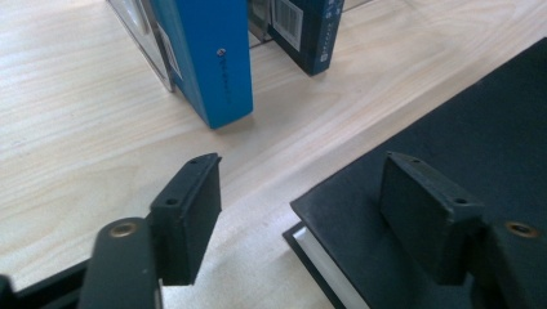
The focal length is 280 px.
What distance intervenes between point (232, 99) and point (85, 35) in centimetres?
13.9

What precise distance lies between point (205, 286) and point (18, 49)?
0.670 ft

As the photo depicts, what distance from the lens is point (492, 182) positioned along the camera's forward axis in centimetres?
10.8

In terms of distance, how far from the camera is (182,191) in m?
0.074

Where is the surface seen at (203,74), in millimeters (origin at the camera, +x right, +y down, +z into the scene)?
(-32, -37, 128)

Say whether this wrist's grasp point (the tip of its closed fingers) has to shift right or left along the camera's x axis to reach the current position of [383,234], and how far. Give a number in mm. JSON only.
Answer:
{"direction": "right", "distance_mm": 25}

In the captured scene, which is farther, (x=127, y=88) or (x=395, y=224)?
(x=127, y=88)

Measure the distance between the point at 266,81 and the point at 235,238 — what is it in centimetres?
10.8

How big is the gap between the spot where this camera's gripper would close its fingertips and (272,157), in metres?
0.048

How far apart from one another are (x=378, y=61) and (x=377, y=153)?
136mm

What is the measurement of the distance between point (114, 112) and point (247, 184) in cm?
9.4

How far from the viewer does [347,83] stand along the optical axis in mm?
199

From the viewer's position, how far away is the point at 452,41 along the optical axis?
0.237 m

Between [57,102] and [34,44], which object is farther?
[34,44]

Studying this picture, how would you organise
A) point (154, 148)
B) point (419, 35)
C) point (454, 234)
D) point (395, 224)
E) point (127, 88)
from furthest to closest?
point (419, 35) → point (127, 88) → point (154, 148) → point (395, 224) → point (454, 234)

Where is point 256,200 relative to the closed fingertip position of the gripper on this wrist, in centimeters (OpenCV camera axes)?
(-1.9, 1.6, 3.3)

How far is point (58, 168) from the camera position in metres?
0.146

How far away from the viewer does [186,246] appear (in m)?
0.068

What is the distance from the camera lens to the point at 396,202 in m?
0.086

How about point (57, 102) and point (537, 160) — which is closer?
point (537, 160)

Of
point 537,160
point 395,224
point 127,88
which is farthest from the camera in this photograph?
point 127,88

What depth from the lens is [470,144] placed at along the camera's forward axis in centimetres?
12.7

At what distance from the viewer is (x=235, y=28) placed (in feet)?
0.389

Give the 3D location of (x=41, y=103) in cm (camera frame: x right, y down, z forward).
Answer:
(-13.9, -3.1, 16.7)

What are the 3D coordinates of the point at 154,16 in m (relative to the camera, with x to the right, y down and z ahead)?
(-0.054, -0.063, 0.126)

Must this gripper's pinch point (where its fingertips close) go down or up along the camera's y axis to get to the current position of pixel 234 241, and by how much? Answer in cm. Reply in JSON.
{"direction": "down", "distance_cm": 3.4}
